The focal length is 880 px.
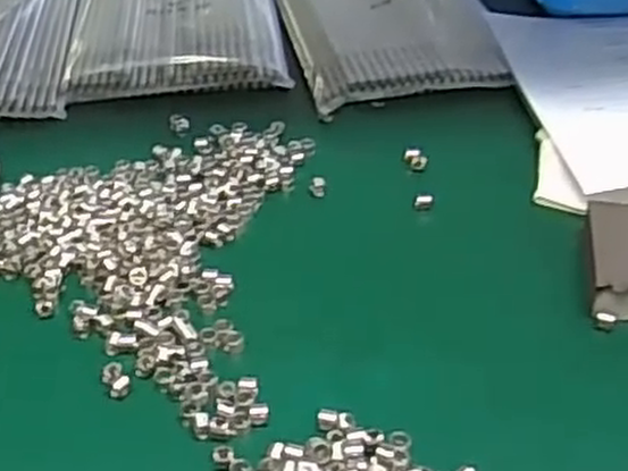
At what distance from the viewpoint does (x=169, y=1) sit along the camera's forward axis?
32.53 inches

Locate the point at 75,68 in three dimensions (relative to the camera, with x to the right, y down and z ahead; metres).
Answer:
(-0.201, -0.141, 0.733)

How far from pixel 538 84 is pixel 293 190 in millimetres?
230

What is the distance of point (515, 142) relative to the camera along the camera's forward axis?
65.0cm

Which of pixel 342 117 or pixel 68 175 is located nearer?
pixel 68 175

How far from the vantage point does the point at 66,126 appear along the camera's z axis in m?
0.680

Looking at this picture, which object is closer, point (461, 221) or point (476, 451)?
point (476, 451)

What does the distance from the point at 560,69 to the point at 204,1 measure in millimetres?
328

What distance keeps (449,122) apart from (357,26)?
5.85 inches

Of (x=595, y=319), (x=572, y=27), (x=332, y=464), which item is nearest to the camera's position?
(x=332, y=464)

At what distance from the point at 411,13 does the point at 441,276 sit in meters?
0.330

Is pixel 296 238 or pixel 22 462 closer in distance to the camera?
pixel 22 462

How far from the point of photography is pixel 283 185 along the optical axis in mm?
611

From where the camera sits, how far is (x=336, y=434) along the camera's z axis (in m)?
0.431

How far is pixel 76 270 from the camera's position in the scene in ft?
1.762

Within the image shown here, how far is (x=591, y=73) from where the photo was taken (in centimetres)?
72.6

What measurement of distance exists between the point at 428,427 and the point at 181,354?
0.449 feet

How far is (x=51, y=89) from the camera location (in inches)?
28.07

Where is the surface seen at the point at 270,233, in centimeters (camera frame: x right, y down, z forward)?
(-2.8, -0.2, 57.4)

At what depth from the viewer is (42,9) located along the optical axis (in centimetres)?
81.5

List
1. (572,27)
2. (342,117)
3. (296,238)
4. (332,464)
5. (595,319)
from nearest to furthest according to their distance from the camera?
(332,464) < (595,319) < (296,238) < (342,117) < (572,27)

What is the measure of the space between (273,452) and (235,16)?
0.482 m

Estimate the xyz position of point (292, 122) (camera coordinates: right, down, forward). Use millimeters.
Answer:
(-17, -88, 678)
